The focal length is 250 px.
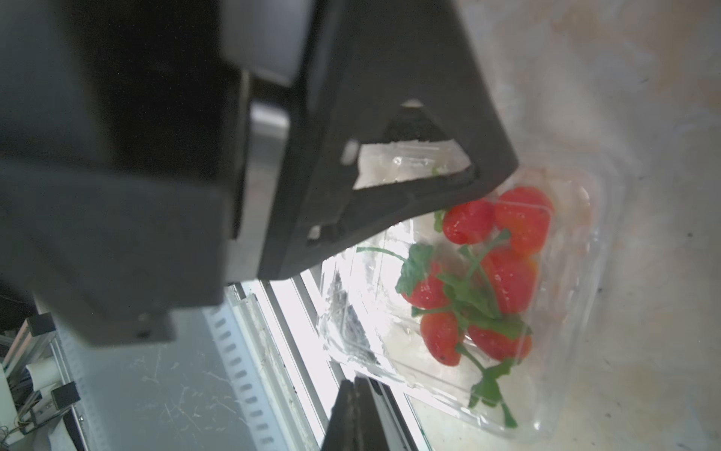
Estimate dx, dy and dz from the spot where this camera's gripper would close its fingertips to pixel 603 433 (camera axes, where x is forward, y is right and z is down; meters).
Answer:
(0.014, 0.107, 0.029)

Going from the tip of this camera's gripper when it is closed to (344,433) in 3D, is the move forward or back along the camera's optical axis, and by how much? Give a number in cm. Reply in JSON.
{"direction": "back", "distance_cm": 3.1}

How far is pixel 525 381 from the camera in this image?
12.0cm

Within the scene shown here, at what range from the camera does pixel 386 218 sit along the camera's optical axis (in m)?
0.064

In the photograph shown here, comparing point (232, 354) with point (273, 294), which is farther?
point (232, 354)

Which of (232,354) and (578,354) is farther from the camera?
(232,354)

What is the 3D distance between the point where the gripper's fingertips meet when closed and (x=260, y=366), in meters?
0.132

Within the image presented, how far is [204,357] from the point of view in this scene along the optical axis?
22.5 centimetres

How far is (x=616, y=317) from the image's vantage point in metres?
0.103

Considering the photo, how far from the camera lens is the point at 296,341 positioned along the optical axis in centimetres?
17.9

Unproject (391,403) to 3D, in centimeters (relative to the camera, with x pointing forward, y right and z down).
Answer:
(15.2, 2.2, 9.5)

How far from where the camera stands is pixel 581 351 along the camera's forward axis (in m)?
0.109

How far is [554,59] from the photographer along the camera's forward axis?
0.102m

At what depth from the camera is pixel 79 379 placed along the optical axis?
1.198ft

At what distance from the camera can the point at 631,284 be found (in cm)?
10.0

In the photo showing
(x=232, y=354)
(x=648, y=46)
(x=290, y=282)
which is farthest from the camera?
(x=232, y=354)

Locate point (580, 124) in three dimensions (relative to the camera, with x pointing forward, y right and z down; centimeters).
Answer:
(10.1, 9.0, -4.1)

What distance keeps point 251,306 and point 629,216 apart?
21.4cm

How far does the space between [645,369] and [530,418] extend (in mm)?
50

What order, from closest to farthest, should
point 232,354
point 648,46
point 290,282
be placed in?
point 648,46
point 290,282
point 232,354

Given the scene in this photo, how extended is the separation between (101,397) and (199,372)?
0.796 ft

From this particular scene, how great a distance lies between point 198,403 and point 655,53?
0.362m

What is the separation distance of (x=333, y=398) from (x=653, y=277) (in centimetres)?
17.4

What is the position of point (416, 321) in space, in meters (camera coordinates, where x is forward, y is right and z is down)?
(0.131, 0.031, 0.042)

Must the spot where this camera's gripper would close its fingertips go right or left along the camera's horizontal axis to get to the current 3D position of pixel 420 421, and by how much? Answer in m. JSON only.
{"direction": "right", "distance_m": 0.036}

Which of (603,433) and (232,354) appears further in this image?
(232,354)

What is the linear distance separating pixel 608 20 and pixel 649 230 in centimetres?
7.5
